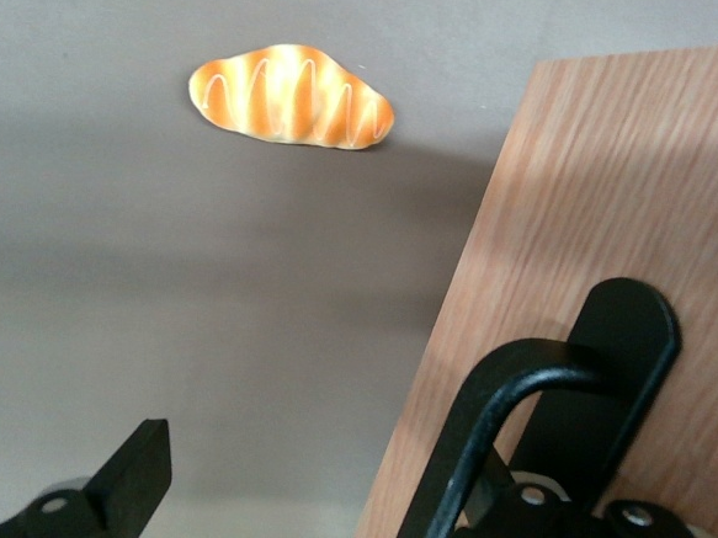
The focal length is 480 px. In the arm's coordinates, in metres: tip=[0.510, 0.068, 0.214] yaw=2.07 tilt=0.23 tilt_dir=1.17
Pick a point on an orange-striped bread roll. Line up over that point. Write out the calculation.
Orange-striped bread roll: pixel (277, 94)
Where the gripper would land: (284, 225)
Offset right in the picture ≈ -0.001 m
Offset up in the picture ≈ 0.096 m
Picture right, in the arm's axes = (cos(yaw), sin(yaw)) = (cos(2.07), sin(2.07)) = (-0.479, 0.878)
Picture up, in the arm's axes = (-sin(yaw), cos(yaw)) = (-0.878, -0.479)
Move = offset right × picture right + offset up × picture up = -0.001 × (-0.479, 0.878) + 0.096 × (-0.878, -0.479) = (-0.084, -0.047) m
New position = tip + move = (0.510, 0.068) + (-0.084, -0.047) = (0.426, 0.021) m
Length of the move = √((-0.084)² + (-0.047)²) = 0.096 m
Already lined up (within 0.02 m)? 0.096 ≥ 0.02, so no
